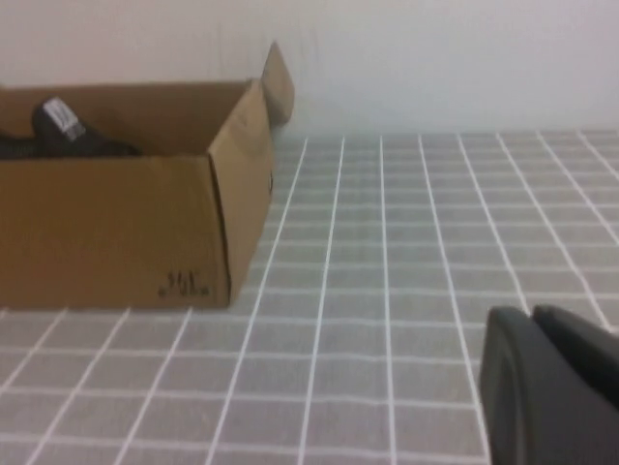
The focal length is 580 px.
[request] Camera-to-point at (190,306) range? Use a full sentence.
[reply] From the viewpoint of this photo, the point at (190,306) is 43.5cm away.
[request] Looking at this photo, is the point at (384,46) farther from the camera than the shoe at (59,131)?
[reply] yep
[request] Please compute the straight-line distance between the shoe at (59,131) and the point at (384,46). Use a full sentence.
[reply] A string stretched from the shoe at (59,131) to the point at (384,46) would measure 39.6cm.
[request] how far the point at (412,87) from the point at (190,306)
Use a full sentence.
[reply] The real-world distance between the point at (412,87) and the point at (190,306) is approximately 44.5cm.
